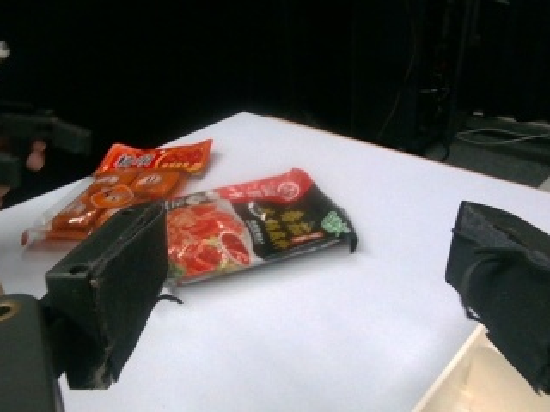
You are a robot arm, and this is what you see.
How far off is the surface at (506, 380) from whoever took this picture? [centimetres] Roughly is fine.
The depth is 21 cm.
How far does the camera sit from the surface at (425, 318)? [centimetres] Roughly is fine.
Maybe 31 cm.
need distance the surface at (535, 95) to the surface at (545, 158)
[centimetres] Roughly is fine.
Approximately 43 cm.
